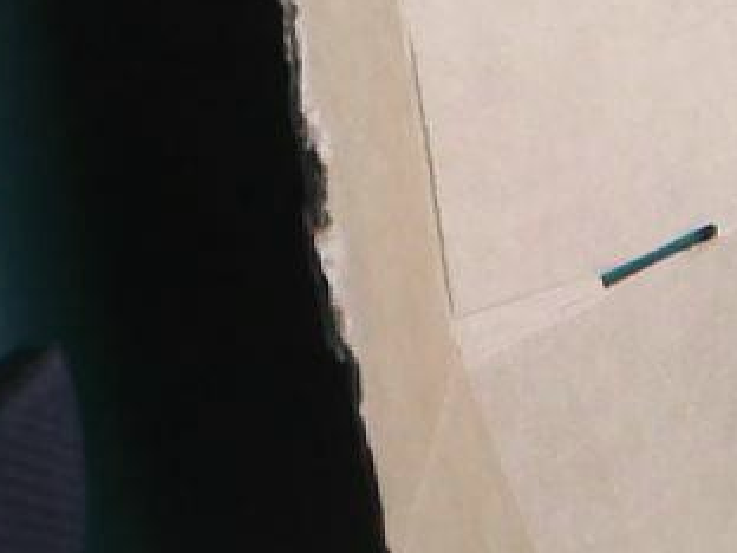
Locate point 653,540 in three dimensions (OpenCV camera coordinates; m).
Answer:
(0.082, 0.075, 0.345)

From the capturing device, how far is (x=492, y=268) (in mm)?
292

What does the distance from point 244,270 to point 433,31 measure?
7.7cm

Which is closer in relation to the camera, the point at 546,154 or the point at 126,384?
the point at 126,384

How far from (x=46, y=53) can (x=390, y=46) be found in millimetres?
72

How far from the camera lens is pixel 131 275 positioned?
222 mm

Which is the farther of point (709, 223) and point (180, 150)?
point (709, 223)

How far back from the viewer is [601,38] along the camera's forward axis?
1.054 feet

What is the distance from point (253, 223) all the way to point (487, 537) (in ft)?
0.274

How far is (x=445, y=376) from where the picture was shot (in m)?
0.256

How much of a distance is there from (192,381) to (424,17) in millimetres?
101

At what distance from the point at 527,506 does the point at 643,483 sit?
52 millimetres

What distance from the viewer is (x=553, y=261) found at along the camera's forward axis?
308 mm

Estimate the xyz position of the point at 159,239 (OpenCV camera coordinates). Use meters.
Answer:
(-0.039, -0.007, 0.225)

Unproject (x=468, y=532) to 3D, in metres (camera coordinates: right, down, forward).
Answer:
(0.020, 0.050, 0.240)

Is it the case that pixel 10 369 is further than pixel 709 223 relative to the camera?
No

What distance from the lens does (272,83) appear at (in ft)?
0.794

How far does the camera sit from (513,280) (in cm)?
29.7

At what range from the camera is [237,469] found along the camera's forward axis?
9.49 inches

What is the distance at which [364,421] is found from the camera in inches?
7.06

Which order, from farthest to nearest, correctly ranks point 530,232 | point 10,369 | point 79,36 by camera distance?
point 530,232 → point 79,36 → point 10,369

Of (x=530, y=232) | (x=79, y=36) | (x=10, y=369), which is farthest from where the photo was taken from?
(x=530, y=232)

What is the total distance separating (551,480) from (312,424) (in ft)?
0.275
